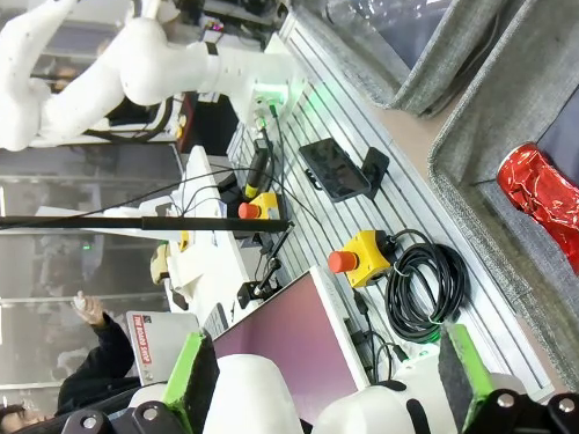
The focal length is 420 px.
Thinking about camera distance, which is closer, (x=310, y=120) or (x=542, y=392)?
(x=542, y=392)

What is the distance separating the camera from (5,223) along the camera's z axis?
0.53 meters

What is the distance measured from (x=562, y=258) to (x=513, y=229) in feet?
0.19

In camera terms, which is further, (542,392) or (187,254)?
(187,254)

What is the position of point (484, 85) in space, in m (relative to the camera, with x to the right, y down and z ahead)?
(0.164, -0.114, 0.320)

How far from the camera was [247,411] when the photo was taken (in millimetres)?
380

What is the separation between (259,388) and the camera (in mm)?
400

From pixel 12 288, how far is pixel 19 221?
8.459 ft

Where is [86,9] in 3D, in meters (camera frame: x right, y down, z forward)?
(-2.038, -2.053, 3.503)

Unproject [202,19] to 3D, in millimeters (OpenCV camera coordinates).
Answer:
(-489, -1082, 2106)

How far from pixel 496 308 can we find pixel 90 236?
3.17 meters

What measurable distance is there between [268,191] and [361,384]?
55.2 centimetres

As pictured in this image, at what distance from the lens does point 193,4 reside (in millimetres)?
2042

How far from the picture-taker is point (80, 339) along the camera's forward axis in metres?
2.60

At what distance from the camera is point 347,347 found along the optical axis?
0.74 m

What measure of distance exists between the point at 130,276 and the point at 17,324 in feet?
3.19

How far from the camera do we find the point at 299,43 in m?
0.96

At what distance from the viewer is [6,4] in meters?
3.29

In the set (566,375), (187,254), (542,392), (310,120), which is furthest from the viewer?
(187,254)

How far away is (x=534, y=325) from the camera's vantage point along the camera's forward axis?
0.27 metres

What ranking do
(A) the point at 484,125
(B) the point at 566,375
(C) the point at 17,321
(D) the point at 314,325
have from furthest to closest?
(C) the point at 17,321, (D) the point at 314,325, (A) the point at 484,125, (B) the point at 566,375

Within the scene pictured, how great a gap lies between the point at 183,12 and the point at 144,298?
6.725ft

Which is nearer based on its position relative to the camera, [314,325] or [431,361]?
[431,361]
